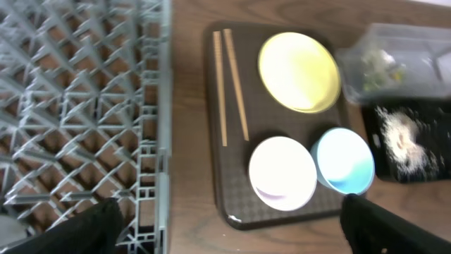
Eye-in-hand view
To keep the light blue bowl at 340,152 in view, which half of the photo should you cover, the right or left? left
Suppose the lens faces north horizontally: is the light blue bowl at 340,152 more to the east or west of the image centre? east
